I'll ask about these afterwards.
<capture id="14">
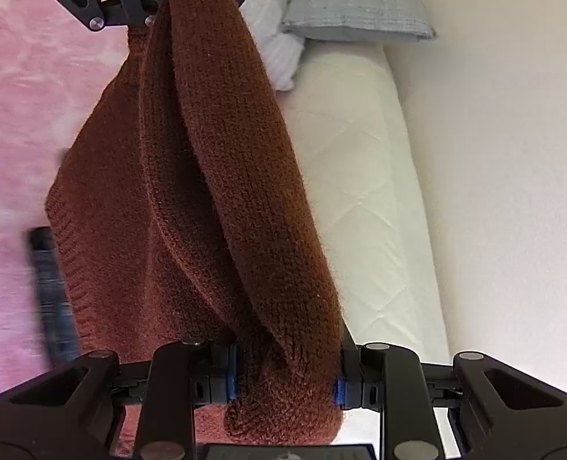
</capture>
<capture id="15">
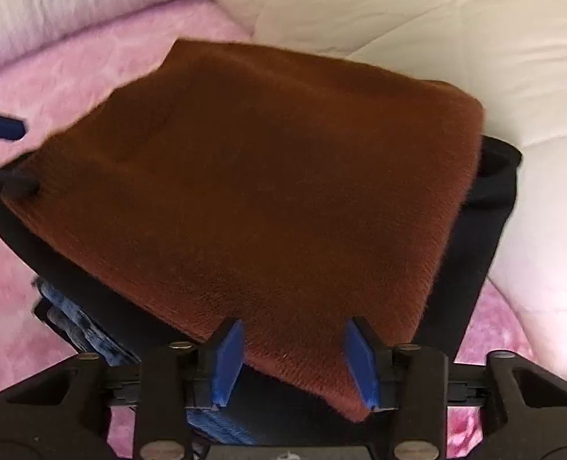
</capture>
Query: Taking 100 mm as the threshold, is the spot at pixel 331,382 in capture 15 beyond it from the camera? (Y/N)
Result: Y
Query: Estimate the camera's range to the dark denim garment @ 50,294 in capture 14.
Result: 443 mm
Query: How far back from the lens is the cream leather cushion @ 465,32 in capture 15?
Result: 348 mm
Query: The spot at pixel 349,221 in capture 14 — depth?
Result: 757 mm
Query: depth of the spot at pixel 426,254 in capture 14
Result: 779 mm
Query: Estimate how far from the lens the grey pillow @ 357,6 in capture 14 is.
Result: 990 mm
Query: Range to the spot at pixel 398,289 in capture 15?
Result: 182 mm
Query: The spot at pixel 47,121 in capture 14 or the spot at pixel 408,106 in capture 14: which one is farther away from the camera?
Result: the spot at pixel 408,106 in capture 14
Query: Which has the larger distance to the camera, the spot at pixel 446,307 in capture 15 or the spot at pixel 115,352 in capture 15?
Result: the spot at pixel 115,352 in capture 15
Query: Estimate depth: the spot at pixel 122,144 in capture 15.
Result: 247 mm
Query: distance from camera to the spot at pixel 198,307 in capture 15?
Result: 183 mm
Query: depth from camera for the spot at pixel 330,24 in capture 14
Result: 1007 mm
